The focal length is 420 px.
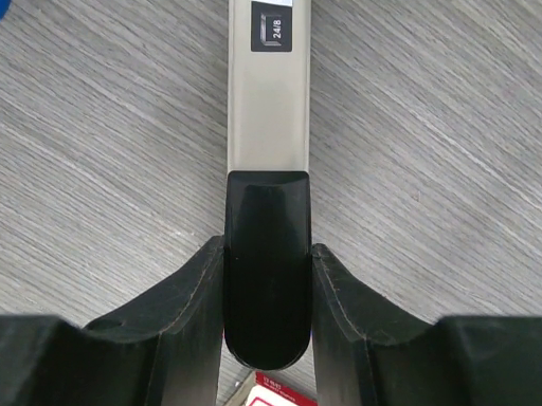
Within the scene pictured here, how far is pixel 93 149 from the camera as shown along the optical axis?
181 mm

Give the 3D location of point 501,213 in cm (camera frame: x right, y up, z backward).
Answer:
(11.0, -0.5, -19.5)

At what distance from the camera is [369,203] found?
0.19m

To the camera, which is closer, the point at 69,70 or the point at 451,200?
the point at 69,70

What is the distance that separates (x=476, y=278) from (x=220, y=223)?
129 millimetres

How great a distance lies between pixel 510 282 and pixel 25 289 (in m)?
0.24

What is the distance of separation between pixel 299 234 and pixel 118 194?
0.317 feet

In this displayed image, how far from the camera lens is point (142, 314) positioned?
3.18 inches

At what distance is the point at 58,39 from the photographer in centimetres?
16.9

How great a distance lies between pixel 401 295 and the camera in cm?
20.4

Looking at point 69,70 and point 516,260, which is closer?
point 69,70

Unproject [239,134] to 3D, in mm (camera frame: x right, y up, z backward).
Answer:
(-10, 22, -134)

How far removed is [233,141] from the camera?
135 millimetres

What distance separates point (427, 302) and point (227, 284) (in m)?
0.14

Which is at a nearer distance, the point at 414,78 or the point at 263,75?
the point at 263,75

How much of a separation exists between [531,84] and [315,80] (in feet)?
0.32

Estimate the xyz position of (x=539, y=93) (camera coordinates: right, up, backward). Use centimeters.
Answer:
(12.0, 4.9, -18.1)

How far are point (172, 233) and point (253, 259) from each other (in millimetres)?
74

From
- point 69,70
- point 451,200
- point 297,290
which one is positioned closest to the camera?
point 297,290

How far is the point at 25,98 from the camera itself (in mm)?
174

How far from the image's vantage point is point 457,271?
0.662ft

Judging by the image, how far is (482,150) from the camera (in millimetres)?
187

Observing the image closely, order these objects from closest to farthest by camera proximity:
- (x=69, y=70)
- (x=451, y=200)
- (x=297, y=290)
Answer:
1. (x=297, y=290)
2. (x=69, y=70)
3. (x=451, y=200)
